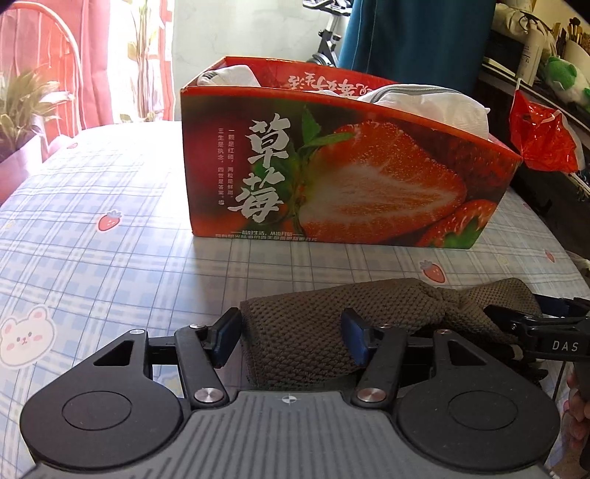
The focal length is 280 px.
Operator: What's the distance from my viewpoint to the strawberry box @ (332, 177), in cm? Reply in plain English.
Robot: Measured from the camera, the strawberry box @ (332, 177) is 20.1 cm away.
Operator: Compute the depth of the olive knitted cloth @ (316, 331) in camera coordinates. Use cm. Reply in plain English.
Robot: The olive knitted cloth @ (316, 331) has a depth from the camera of 14.5 cm.
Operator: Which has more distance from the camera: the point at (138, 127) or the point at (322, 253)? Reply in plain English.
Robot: In terms of distance to the camera, between the point at (322, 253) and the point at (138, 127) the larger belongs to the point at (138, 127).
